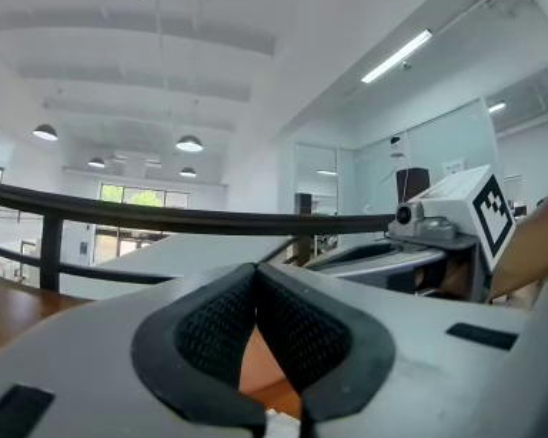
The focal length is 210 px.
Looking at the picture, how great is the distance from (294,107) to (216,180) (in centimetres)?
538.8

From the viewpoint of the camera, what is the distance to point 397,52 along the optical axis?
55.37 inches

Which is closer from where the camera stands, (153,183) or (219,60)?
(219,60)

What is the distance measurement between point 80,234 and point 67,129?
13.625 ft

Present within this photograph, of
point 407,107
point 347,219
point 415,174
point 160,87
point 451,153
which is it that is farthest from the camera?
point 160,87

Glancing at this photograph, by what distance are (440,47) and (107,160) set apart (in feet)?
31.795

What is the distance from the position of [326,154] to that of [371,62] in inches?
129.09

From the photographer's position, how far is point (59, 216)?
52.8cm

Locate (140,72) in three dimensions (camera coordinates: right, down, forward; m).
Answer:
(-3.087, -3.246, 3.632)

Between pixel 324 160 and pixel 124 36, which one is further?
pixel 324 160

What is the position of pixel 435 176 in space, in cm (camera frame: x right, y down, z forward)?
(268.2, -56.8, 312.5)

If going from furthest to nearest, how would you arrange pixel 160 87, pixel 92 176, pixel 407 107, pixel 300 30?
pixel 92 176 → pixel 160 87 → pixel 407 107 → pixel 300 30

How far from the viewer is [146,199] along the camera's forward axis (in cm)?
690.2

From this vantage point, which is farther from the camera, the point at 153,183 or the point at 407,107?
the point at 153,183

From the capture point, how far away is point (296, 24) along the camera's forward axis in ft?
8.209

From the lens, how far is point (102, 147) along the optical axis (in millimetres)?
6117

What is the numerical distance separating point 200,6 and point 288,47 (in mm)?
1607

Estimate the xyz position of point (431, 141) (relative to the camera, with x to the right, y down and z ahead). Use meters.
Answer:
(2.694, -1.147, 3.088)

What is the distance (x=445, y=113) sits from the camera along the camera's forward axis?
8.949 ft

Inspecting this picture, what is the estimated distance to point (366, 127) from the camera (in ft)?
14.319

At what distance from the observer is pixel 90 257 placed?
707.5 centimetres

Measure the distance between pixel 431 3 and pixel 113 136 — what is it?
27.927 ft

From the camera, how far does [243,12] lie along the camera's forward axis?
2381mm
